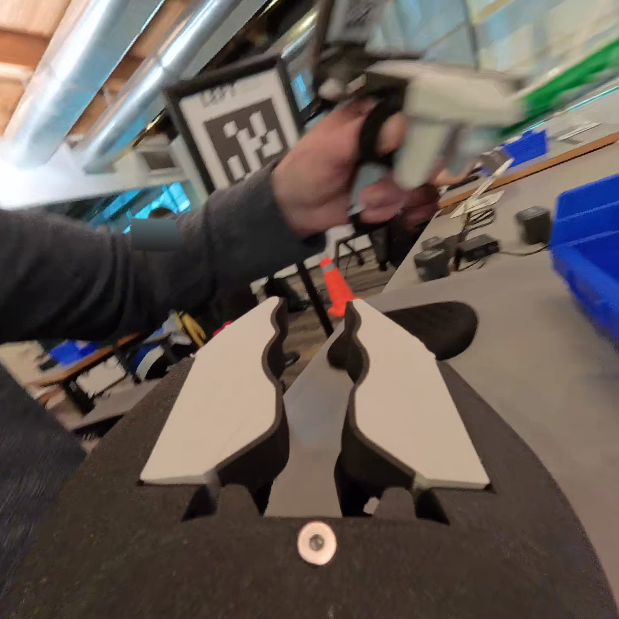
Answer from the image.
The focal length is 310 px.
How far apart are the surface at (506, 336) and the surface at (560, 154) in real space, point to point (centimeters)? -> 149.8 centimeters.
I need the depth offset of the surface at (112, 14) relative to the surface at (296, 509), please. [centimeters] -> 236.3 centimeters.
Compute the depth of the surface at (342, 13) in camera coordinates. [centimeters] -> 22.4 centimeters.
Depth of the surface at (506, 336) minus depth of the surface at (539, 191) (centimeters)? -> -72.8 centimeters.
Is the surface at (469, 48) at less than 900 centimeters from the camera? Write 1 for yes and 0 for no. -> 1
